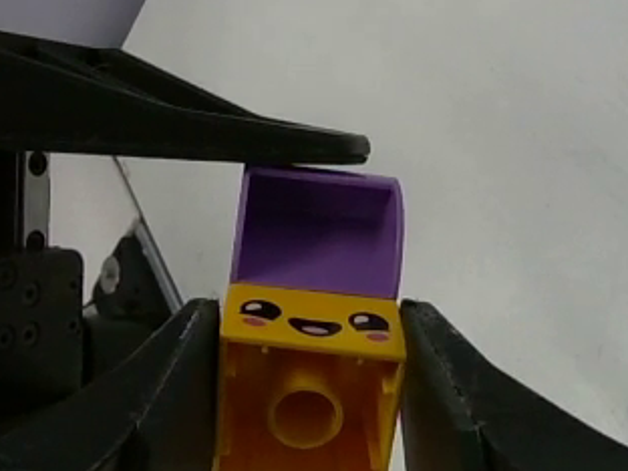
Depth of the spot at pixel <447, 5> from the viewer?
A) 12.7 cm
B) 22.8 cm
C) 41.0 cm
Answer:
C)
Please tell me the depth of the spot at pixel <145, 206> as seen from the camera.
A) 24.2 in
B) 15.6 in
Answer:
A)
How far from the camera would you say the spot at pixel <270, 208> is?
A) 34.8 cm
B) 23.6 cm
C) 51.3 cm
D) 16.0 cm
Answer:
D)
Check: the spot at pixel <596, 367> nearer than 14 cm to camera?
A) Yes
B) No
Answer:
B)
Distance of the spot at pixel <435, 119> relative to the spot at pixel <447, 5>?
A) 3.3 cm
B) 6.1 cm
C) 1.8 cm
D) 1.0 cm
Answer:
B)
